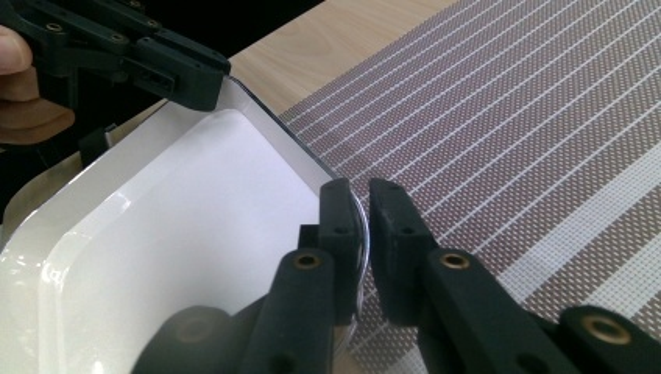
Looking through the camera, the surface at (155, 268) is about 17 cm away.
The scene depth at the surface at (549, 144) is 15 cm.
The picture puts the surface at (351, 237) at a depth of 8 cm.
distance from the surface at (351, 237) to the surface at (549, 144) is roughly 13 cm
